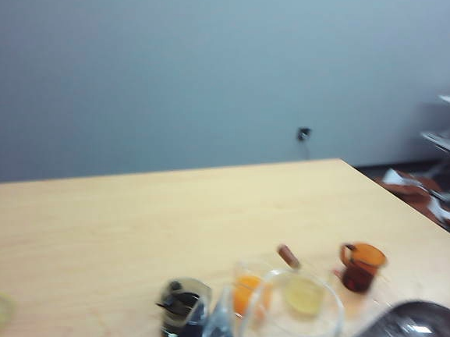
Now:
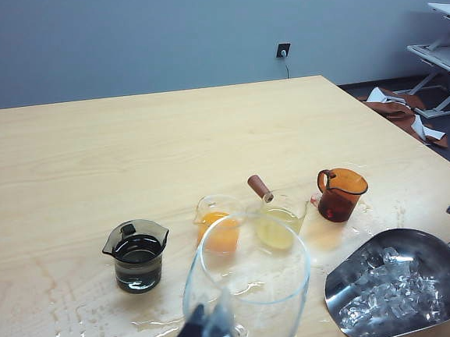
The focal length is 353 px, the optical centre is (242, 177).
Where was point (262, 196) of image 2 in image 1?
[290, 264]
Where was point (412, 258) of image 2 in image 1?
[428, 328]
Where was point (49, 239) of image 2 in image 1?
[104, 293]
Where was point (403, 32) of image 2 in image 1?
[416, 120]
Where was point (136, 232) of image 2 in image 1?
[182, 289]
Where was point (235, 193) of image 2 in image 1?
[266, 260]
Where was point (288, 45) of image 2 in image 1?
[308, 130]
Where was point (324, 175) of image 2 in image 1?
[346, 248]
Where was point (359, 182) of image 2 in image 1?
[378, 256]
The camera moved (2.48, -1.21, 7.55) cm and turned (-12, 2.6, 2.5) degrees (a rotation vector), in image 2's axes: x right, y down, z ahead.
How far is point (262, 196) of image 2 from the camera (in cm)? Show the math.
Same point in image 1: (290, 264)
Lens distortion: small
Corrected for the turn = (290, 264) rotated by (12, -2.6, -2.5) degrees = (275, 186)
Shift in x = 275 - 262 = 13 px
Pixels from centre = 275 - 242 = 33 px
Depth = (focal length * move right - pixels from centre * move ahead) / shift = (353 * 2.48 - 33 * 7.55) / 13 = (875.44 - 249.15) / 13 = 626.29 / 13 = 48.2 cm
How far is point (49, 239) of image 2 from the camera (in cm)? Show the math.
Same point in image 1: (104, 293)
Lens distortion: small
Corrected for the turn = (104, 293) rotated by (12, -2.6, -2.5) degrees = (96, 223)
Shift in x = 96 - 49 = 47 px
Pixels from centre = 96 - 242 = -146 px
Depth = (focal length * move right - pixels from centre * move ahead) / shift = (353 * 2.48 - (-146) * 7.55) / 47 = (875.44 - (-1102.3)) / 47 = 1977.74 / 47 = 42.1 cm
